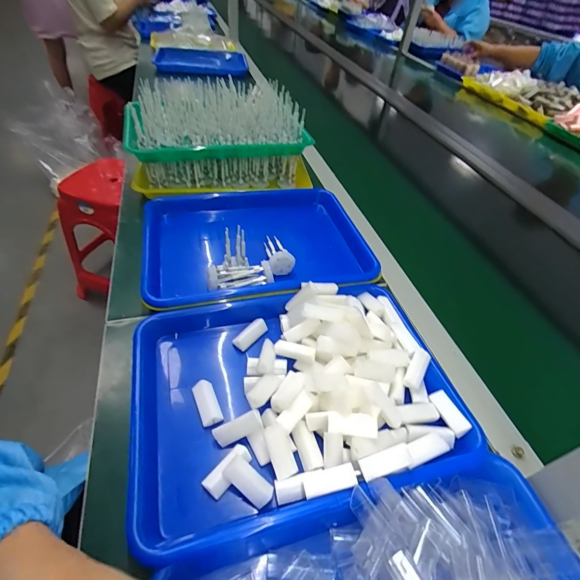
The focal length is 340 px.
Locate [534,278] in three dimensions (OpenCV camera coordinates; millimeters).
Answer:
(1220, -57, 1712)

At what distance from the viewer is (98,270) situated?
126.1 cm

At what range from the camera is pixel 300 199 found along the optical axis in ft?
2.039

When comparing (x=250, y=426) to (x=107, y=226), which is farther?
(x=107, y=226)

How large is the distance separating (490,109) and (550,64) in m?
0.346

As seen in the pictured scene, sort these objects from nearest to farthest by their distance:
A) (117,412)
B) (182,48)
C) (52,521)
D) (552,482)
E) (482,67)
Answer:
(52,521) < (552,482) < (117,412) < (182,48) < (482,67)

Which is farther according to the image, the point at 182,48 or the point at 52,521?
the point at 182,48

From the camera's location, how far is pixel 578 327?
1576 mm

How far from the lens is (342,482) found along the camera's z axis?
11.70 inches

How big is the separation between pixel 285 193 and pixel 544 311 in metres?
1.743

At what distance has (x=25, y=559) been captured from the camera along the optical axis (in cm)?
19.7

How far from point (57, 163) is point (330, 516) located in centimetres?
189.4

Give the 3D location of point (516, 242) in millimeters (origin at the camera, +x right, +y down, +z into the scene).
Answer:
(1140, -238, 1725)

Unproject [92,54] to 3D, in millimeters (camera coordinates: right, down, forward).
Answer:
(-846, -1012, 1473)

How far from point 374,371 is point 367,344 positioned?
3.3 cm

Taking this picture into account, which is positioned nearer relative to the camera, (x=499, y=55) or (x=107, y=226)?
(x=107, y=226)

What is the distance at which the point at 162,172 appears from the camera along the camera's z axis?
63.3 cm

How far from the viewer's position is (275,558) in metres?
0.282

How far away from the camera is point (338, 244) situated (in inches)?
27.08

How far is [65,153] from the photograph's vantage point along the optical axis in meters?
1.577

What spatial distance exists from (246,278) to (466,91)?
137.9 centimetres

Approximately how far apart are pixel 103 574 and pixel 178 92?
732mm

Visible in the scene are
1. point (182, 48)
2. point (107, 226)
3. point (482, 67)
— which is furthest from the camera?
point (482, 67)
